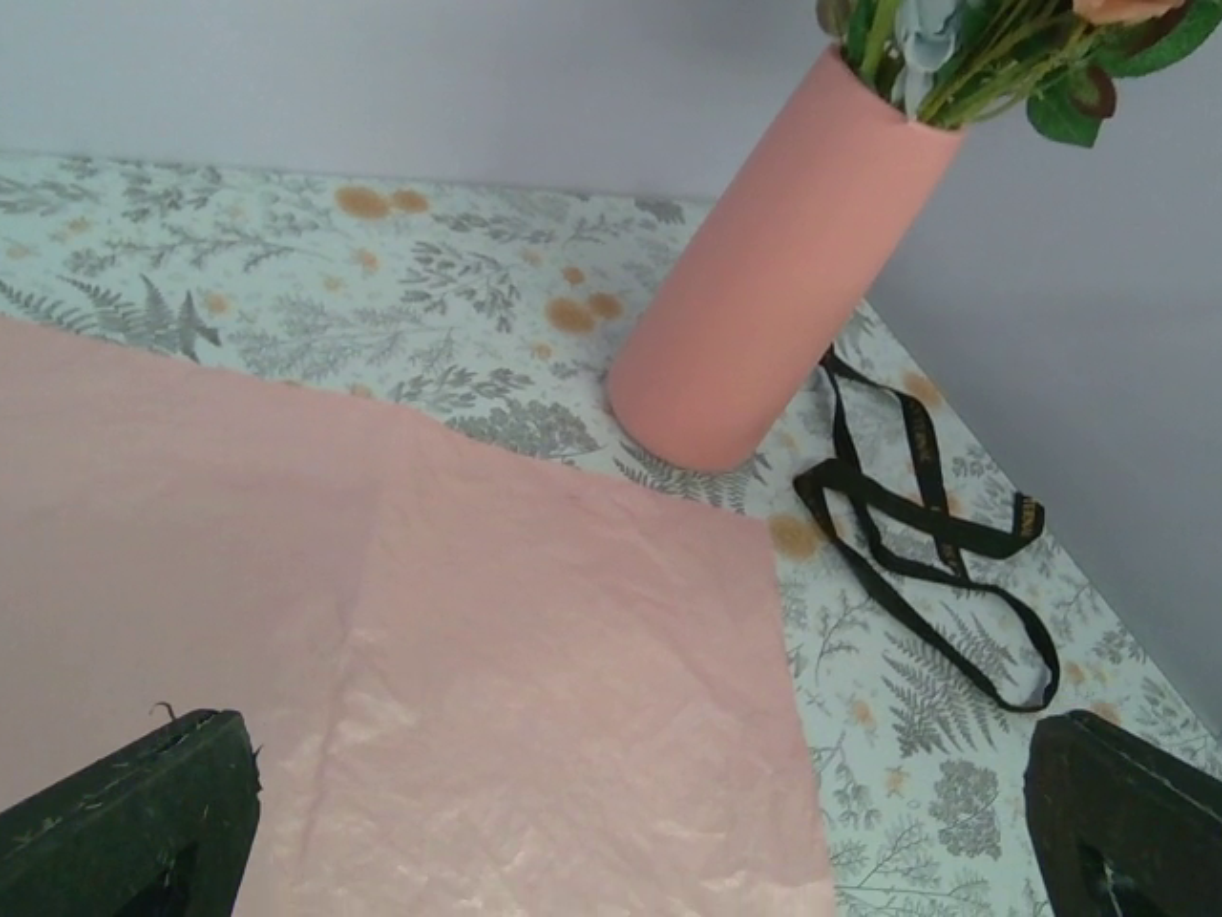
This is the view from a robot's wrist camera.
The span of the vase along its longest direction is twenty-six centimetres.
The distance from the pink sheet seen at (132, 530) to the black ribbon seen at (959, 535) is fifty-eight centimetres.
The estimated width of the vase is eleven centimetres.
